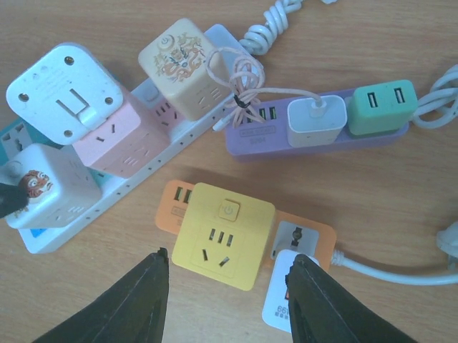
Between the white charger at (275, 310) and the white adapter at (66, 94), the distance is twenty centimetres.
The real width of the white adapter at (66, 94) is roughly seven centimetres.
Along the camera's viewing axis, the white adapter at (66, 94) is twenty centimetres out.
